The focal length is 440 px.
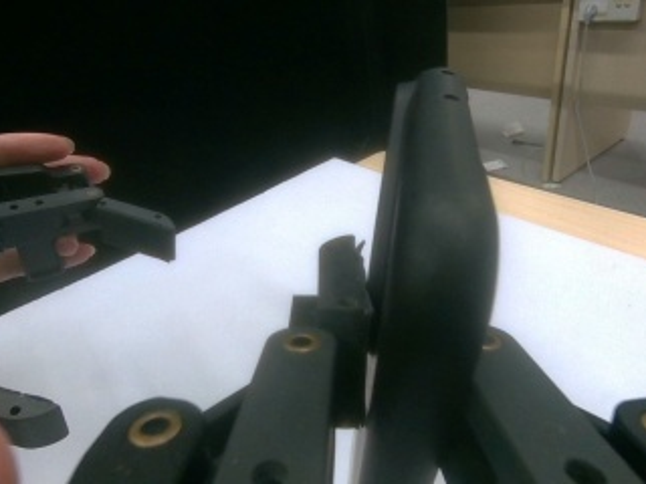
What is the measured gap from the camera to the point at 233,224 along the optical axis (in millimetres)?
500

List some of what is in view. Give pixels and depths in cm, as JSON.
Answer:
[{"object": "case", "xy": [431, 263], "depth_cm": 5.2}]

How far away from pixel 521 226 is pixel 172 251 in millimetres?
320

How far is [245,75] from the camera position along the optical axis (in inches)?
47.02

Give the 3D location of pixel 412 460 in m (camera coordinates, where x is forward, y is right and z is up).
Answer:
(0.067, 0.014, -0.033)

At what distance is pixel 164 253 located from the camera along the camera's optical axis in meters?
0.23

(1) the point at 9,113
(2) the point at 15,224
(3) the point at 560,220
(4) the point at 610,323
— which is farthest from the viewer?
(1) the point at 9,113

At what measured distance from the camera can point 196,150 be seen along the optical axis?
45.43 inches

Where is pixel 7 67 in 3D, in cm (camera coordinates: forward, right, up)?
(82.7, -59.3, 32.8)

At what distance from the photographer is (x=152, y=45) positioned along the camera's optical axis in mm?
1011

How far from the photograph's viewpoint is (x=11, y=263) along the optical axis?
23.4cm

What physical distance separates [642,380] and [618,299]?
73mm

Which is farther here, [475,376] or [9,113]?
[9,113]

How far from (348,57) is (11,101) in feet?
3.12

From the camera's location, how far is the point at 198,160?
116.8 cm

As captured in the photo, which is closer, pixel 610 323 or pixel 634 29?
pixel 610 323

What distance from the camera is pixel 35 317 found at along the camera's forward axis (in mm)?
412

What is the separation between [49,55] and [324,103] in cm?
77.1
